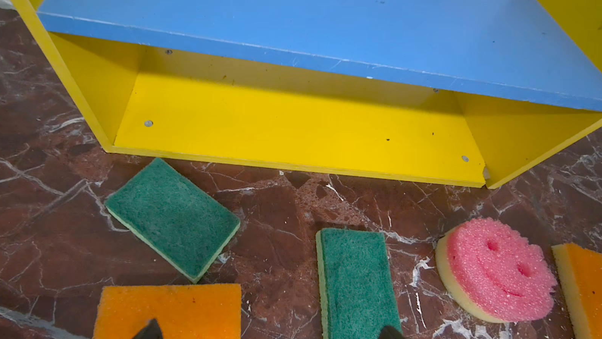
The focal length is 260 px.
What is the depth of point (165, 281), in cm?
24.6
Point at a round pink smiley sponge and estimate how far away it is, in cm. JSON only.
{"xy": [497, 277], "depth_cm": 25.9}
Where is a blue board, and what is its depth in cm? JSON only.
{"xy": [439, 29], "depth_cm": 24.3}
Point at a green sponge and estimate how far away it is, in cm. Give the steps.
Position in the image: (174, 217)
Endpoints: (130, 179), (219, 253)
Size in pixels = √((219 − 130)² + (253 − 179)²) = 116 px
True size ≈ 11.8 cm
Depth = focal length × true size ÷ size in pixels = 260 × 11.8 ÷ 116 = 26.4 cm
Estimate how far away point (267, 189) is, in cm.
30.6
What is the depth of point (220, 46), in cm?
19.1
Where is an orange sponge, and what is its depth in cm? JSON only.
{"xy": [197, 313], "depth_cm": 21.9}
